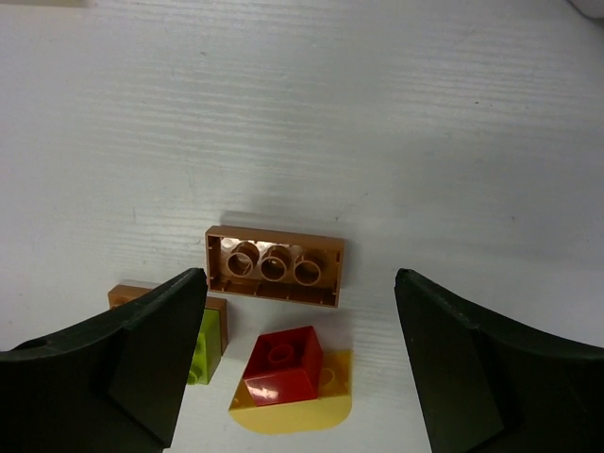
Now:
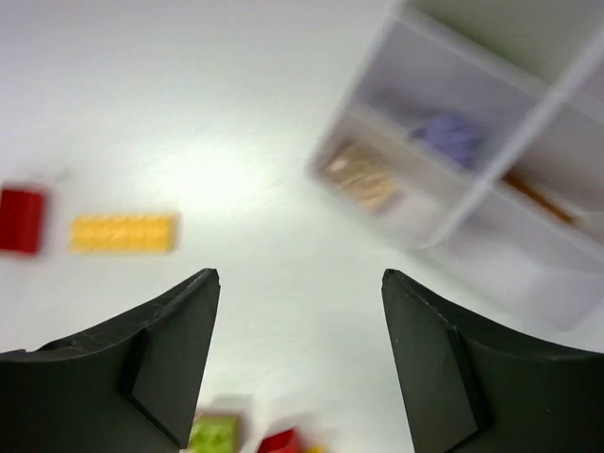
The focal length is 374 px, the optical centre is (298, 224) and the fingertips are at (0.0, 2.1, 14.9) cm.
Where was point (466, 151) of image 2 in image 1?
out of view
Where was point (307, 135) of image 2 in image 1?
out of view
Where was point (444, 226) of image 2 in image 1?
out of view
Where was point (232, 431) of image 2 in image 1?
[212, 331]
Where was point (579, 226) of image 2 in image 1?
out of view
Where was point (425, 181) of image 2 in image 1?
out of view
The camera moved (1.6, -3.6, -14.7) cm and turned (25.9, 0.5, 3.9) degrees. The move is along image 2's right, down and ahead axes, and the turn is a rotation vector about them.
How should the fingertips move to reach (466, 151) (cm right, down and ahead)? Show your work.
In image 1: out of view, so can't triangulate
Depth ≈ 25.9 cm
Right of the camera ≈ 11.8 cm
Down from the camera ≈ -5.1 cm
Offset = (right, down, depth) − fingertips = (11.8, -5.1, 25.9) − (0.0, 2.1, 14.9) = (11.8, -7.2, 11.0) cm
Between the fingers? no
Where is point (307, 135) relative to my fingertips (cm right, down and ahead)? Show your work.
In image 1: out of view, so can't triangulate
Depth ≈ 31.6 cm
Right of the camera = (x − centre x) × depth / focal length = (307 − 298) × 31.6 / 374 = 0.8 cm
Down from the camera = (y − centre y) × depth / focal length = (135 − 224) × 31.6 / 374 = -7.5 cm
Offset = (right, down, depth) − fingertips = (0.8, -7.5, 31.6) − (0.0, 2.1, 14.9) = (0.8, -9.6, 16.7) cm
Between the fingers? no
